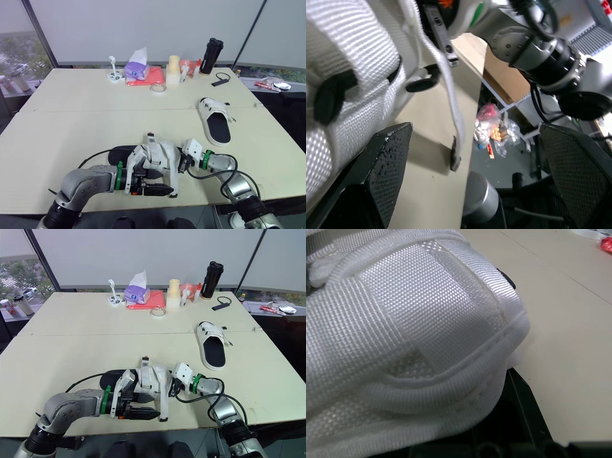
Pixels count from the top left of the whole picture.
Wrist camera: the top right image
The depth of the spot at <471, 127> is 8 inches.
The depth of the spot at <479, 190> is 13 inches.
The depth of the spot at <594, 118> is 10 inches.
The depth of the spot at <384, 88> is 3 inches.
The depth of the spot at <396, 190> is 3 inches.
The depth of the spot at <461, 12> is 5 inches.
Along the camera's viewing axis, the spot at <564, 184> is 3 inches out.
